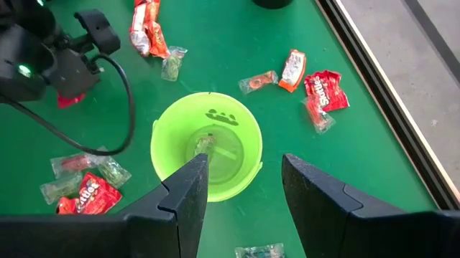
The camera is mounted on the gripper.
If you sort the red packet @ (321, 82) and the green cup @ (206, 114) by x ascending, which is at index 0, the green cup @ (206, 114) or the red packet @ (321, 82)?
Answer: the green cup
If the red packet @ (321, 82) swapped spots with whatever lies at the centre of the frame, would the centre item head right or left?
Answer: right
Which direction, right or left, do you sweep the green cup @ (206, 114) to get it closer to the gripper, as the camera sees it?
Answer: right
